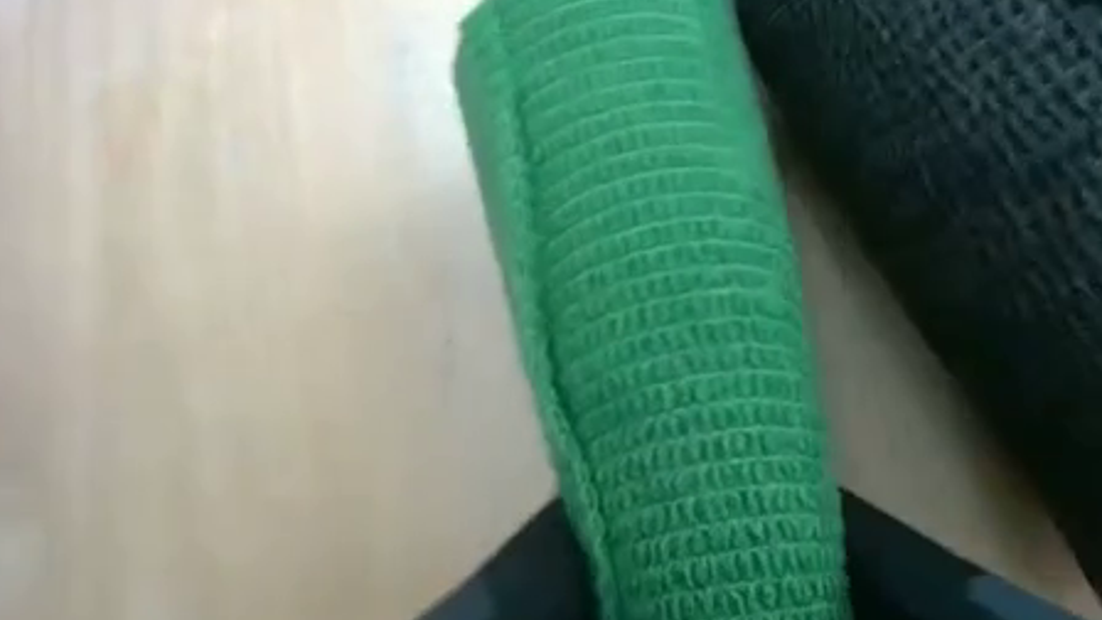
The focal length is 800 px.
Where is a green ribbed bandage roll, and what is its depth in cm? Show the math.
Position in the image: (660, 402)
Endpoints: (537, 403), (812, 345)
Size in pixels = sqrt((812 - 537)^2 + (403 - 345)^2) = 281 px
True size ≈ 3.0 cm
Distance from the camera = focal length * true size / size in pixels = 800 * 3.0 / 281 = 8.5 cm
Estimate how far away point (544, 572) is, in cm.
7.5
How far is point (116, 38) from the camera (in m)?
0.132
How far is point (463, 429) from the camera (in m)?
0.112
